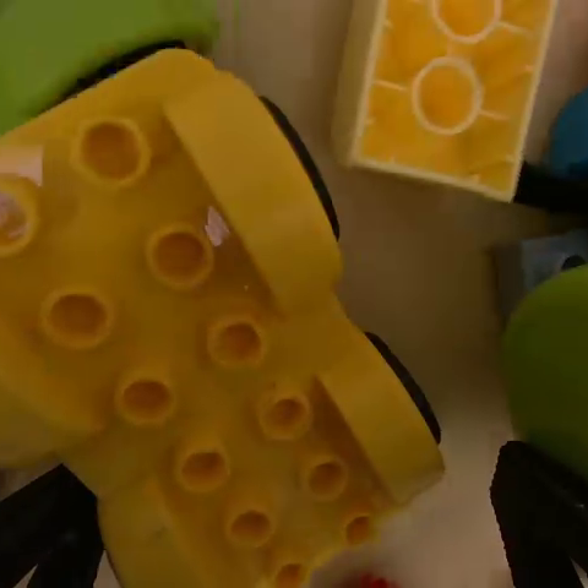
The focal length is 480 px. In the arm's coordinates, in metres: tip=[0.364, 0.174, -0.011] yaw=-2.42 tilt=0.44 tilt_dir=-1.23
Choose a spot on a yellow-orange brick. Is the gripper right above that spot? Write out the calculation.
Yellow-orange brick: at (446, 92)
Where the gripper would land: (305, 472)
Offset right in the picture ≈ 0.026 m
Offset up in the picture ≈ 0.073 m
Picture right, in the arm's axes = (cos(yaw), sin(yaw)) = (cos(-2.42), sin(-2.42)) = (-0.751, -0.661)
Picture up, in the arm's axes = (-sin(yaw), cos(yaw)) = (0.661, -0.751)
Move = offset right × picture right + offset up × picture up = 0.026 × (-0.751, -0.661) + 0.073 × (0.661, -0.751) = (0.029, -0.072) m
Goal = tip + move = (0.364, 0.174) + (0.029, -0.072) = (0.393, 0.102) m
Length of the move = √(0.029² + (-0.072)²) = 0.078 m
Lined up (within 0.02 m)? 0.078 ≥ 0.02, so no
